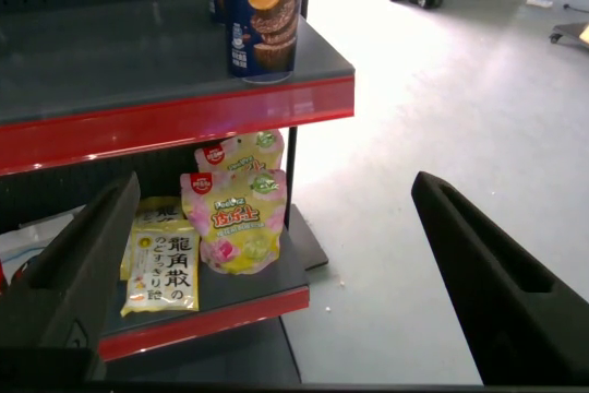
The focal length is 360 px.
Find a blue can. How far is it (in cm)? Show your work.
Location: (261, 20)
Opposite edges: (227, 41), (296, 41)
Apparent size = 296 - 227 = 69 px
Real size ≈ 6.2 cm
Depth = focal length * real size / apparent size = 360 * 6.2 / 69 = 32.3 cm
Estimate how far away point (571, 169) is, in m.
1.654
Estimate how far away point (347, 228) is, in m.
1.385
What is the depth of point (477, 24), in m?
2.618
